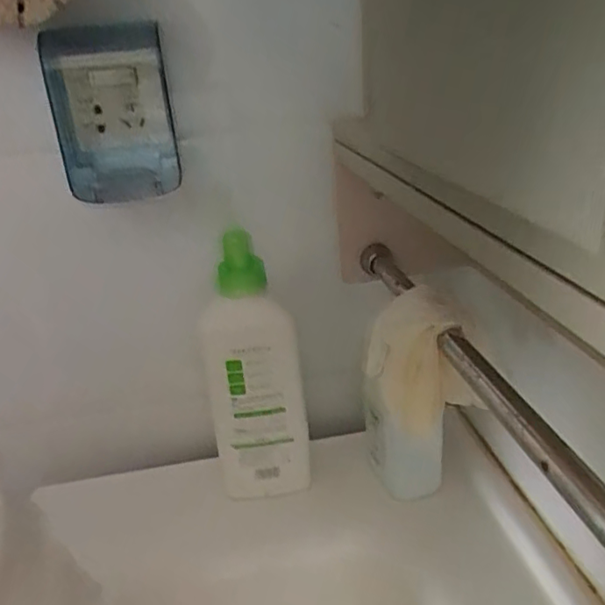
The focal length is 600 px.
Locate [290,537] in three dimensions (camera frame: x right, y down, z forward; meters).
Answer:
(-0.012, 0.240, 0.612)

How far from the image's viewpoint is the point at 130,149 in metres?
0.53

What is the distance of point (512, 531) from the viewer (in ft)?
1.78

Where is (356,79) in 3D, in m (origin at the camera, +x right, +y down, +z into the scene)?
(0.044, -0.183, 0.492)

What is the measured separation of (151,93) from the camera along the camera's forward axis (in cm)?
55.6

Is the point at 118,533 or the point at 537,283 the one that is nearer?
the point at 537,283

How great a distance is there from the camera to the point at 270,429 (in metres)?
0.60

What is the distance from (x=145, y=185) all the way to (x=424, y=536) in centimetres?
42.4

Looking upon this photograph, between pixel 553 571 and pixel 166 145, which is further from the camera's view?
pixel 166 145

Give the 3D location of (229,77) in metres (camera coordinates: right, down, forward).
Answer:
(-0.072, -0.222, 0.590)

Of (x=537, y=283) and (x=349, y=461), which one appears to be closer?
(x=537, y=283)

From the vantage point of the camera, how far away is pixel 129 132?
0.56 meters

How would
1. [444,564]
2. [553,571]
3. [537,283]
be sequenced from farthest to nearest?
[444,564]
[553,571]
[537,283]

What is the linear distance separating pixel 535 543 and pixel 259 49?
1.625 feet

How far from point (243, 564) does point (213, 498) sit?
74 millimetres

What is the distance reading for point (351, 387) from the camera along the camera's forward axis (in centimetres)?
71.0

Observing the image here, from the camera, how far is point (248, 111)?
0.60 m

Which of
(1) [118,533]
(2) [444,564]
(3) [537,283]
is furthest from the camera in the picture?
(1) [118,533]

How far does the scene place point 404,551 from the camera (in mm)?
578

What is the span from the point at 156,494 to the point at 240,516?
0.318 ft

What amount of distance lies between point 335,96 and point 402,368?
220 millimetres

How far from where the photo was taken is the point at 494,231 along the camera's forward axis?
247mm

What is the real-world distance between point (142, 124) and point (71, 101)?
0.211 ft
